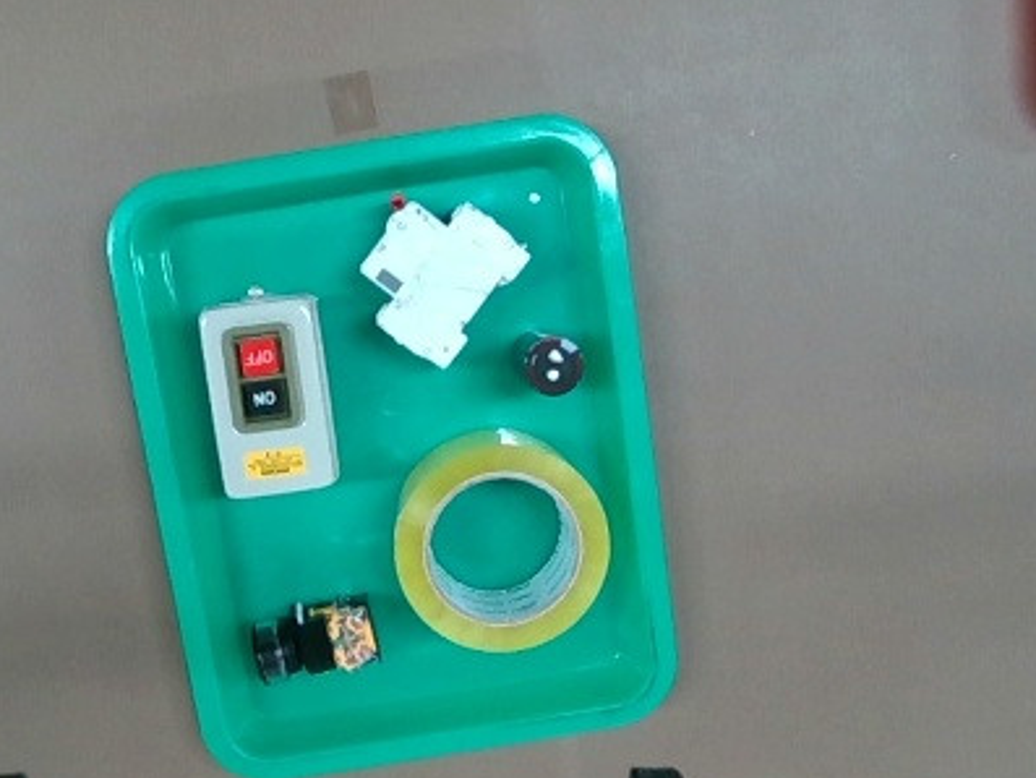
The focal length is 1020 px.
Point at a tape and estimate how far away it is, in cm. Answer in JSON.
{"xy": [502, 620], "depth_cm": 53.2}
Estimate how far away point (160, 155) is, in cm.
53.6
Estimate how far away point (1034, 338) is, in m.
0.563
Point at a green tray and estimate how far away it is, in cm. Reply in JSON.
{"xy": [280, 225], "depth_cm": 54.0}
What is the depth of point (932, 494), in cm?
57.4
